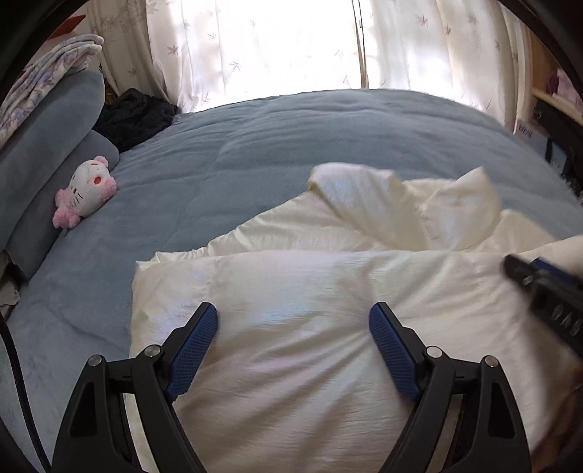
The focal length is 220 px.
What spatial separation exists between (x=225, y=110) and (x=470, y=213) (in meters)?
0.892

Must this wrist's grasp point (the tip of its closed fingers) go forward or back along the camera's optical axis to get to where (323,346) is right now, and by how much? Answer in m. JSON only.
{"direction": "back", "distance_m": 0.027}

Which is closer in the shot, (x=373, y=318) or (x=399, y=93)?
(x=373, y=318)

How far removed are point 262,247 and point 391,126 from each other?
443mm

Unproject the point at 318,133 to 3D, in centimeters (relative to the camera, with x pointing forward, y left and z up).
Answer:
(41.7, -5.9, 23.3)

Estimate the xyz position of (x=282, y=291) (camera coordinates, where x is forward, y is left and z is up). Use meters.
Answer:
(0.123, 0.004, -0.025)

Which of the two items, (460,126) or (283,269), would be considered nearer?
(283,269)

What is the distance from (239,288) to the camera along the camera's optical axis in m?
0.129

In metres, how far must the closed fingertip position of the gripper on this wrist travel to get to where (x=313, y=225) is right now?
0.081

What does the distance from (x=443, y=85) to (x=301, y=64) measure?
68.9 centimetres

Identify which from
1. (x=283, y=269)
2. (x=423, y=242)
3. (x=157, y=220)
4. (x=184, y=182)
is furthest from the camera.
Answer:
(x=184, y=182)

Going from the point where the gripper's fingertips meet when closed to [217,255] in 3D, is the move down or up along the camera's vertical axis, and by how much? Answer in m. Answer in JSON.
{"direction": "up", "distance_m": 0.028}

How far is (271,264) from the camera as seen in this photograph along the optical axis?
0.137 meters

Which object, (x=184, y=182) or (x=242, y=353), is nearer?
(x=242, y=353)

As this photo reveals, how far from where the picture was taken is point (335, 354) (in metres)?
0.100

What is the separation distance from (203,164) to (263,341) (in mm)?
415

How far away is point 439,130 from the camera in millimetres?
400

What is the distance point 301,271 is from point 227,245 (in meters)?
0.091

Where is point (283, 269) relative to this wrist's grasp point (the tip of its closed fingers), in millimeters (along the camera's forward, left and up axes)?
(3, 4, 22)

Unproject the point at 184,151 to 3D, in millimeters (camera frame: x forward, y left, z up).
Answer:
(489, 265, 243)

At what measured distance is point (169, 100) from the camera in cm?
90.2

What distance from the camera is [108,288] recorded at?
237mm

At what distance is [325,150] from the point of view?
1.193 ft

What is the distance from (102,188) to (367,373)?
24.85 inches

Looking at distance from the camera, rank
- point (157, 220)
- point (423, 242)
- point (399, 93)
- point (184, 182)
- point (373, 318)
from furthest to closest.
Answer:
point (399, 93) → point (184, 182) → point (157, 220) → point (423, 242) → point (373, 318)

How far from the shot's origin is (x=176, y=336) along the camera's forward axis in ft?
0.258

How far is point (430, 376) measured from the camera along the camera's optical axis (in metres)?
0.056
